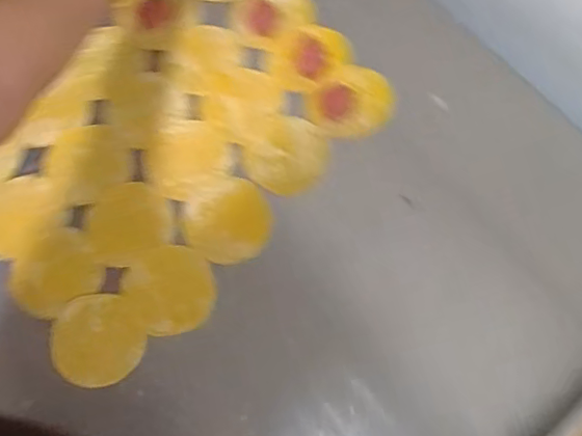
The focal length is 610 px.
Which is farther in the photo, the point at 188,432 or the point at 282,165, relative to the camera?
the point at 282,165

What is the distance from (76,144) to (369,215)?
0.993 ft

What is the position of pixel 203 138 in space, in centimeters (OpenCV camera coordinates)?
(-8.9, -8.1, 61.6)

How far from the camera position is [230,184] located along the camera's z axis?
59.6cm

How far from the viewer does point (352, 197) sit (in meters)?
0.59

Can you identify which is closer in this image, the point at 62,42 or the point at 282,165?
the point at 62,42

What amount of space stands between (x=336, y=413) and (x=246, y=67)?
0.36 metres

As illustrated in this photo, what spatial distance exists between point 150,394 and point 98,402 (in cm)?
4.6

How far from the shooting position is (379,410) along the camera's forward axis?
529 mm

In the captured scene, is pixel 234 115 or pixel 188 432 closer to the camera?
pixel 188 432

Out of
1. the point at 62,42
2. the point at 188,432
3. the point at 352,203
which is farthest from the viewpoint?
the point at 352,203

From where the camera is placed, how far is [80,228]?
1.908ft

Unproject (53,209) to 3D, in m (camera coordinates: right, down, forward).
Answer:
(-0.230, -0.009, 0.587)

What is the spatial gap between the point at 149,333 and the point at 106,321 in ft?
0.14

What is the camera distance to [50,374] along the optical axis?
1.786 ft

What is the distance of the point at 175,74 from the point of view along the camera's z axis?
2.093 ft

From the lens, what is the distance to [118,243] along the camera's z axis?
57.6cm

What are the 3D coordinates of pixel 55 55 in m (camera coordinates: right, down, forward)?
(-0.159, -0.110, 0.408)

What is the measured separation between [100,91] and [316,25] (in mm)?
237

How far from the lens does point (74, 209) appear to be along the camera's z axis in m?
0.59

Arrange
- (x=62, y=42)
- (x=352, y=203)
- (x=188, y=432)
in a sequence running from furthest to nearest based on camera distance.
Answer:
(x=352, y=203), (x=188, y=432), (x=62, y=42)

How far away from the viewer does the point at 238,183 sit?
59.5 cm

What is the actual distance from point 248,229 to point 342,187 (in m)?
0.10
